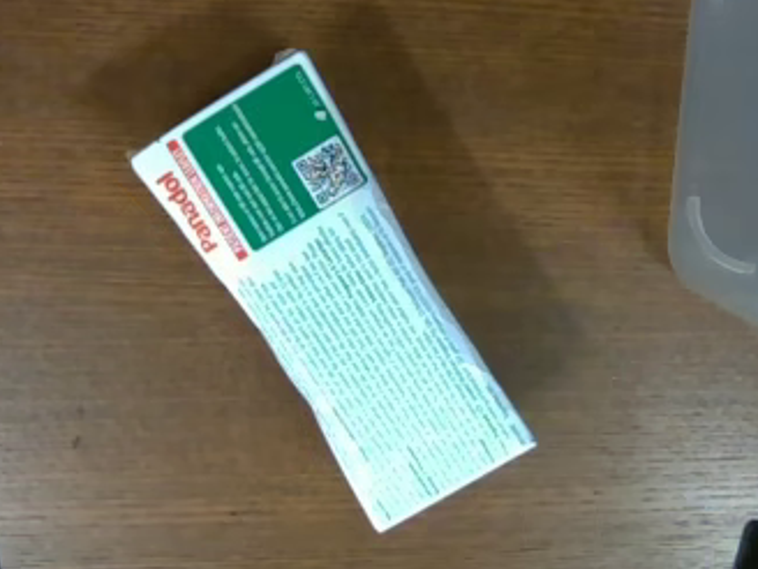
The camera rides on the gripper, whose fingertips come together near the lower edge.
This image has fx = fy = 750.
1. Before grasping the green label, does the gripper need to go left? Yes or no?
yes
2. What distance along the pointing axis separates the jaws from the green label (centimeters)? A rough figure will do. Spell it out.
eleven centimetres
